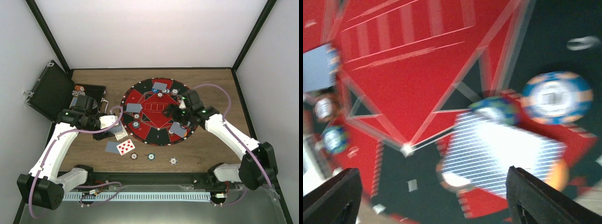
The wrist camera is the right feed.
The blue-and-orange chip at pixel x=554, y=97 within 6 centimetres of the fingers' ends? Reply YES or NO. NO
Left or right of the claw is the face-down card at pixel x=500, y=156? right
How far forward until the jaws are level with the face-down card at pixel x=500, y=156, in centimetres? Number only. 7.5
